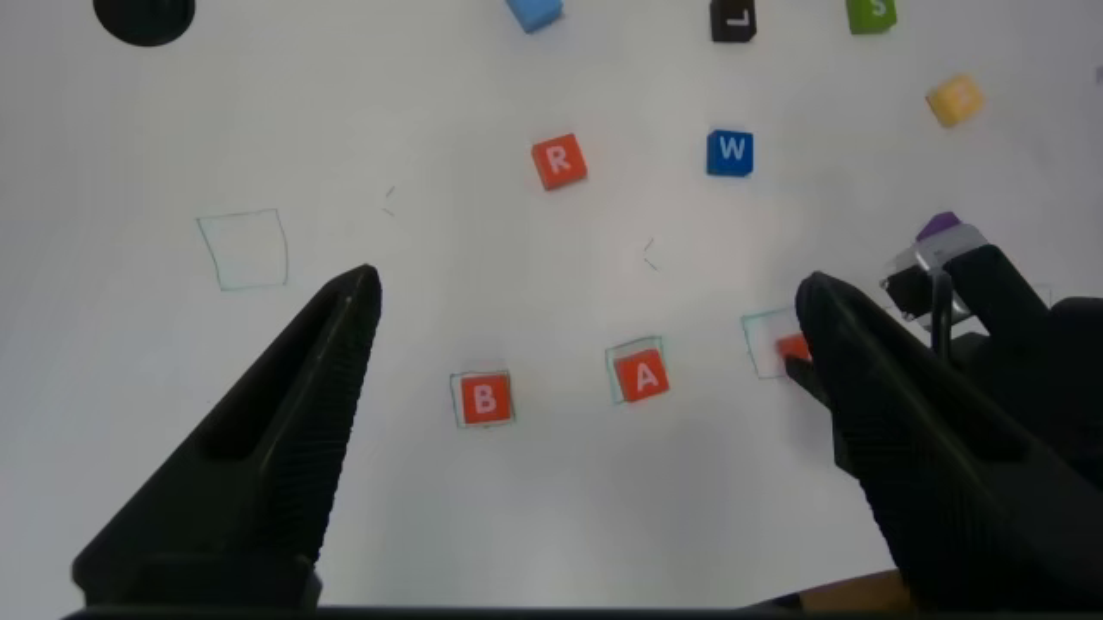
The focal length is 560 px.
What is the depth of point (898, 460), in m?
0.09
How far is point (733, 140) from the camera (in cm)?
40.2
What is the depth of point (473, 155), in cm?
38.6
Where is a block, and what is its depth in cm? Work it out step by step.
Pixel: (557, 154)
Edge pixels: (552, 140), (566, 183)
Apparent size = √((566 - 552)² + (183 - 140)²) = 45 px
Actual size ≈ 3.0 cm
Distance = focal length × actual size / apparent size = 560 × 3.0 / 45 = 37.3 cm
